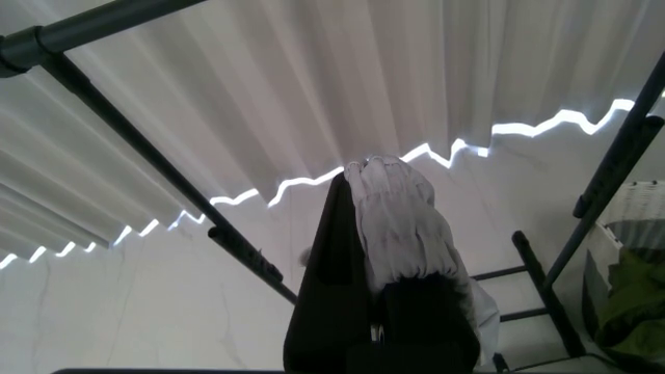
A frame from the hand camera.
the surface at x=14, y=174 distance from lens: 1.290 metres
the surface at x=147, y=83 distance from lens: 1.073 metres
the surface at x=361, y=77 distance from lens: 1.149 metres
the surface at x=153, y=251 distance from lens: 1.584 metres
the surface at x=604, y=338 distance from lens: 0.679 metres
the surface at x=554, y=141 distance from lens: 1.354 metres
